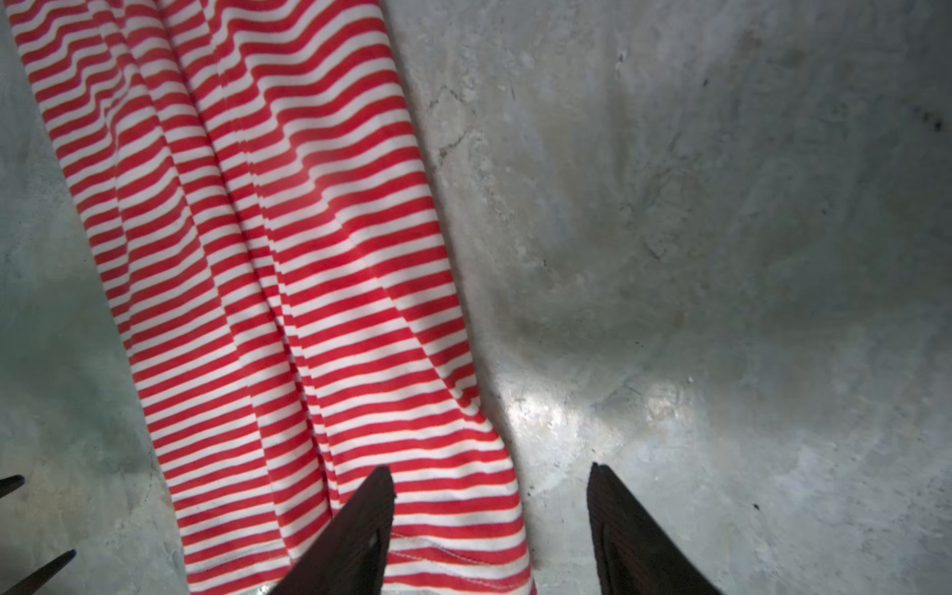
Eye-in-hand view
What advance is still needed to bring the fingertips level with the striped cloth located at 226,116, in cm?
Approximately 11.7 cm.
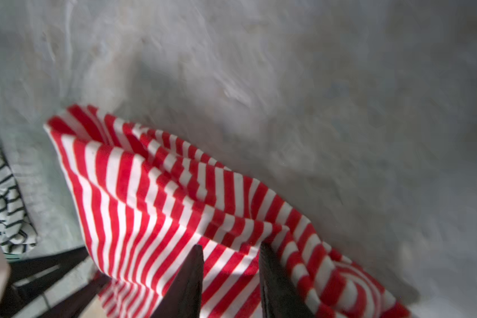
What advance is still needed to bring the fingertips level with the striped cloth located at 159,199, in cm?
Approximately 2.3 cm.
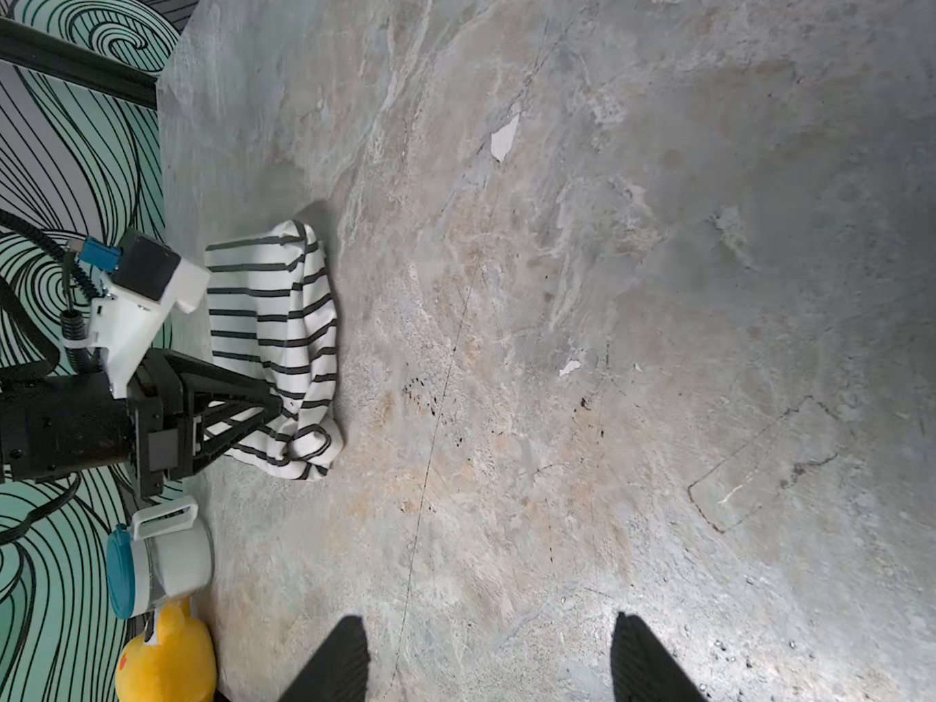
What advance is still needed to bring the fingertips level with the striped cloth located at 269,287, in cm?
Approximately 28.3 cm.
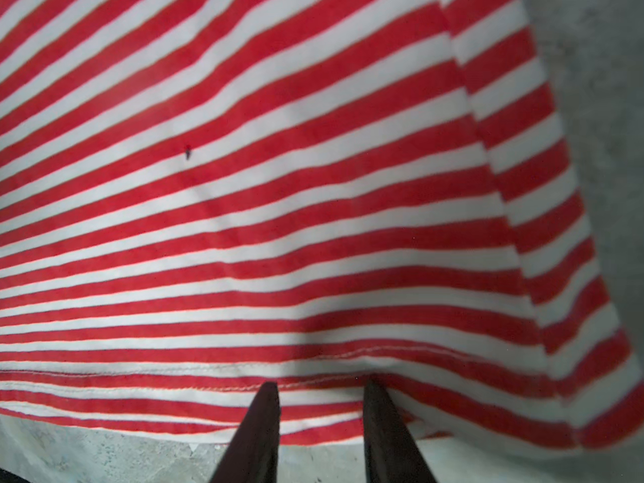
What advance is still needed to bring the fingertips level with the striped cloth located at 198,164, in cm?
Approximately 2.6 cm.
